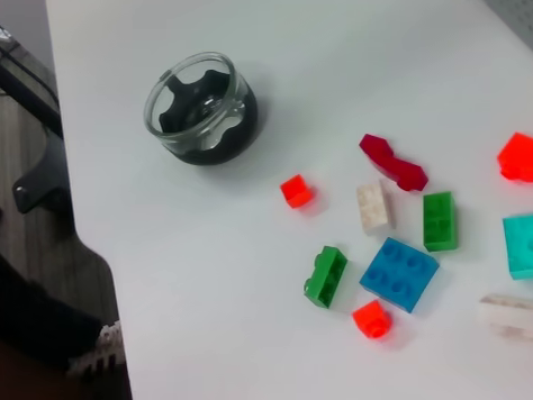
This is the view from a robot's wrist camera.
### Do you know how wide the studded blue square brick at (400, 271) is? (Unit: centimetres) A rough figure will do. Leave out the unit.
3

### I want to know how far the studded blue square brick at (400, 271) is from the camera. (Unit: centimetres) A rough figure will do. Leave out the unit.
36

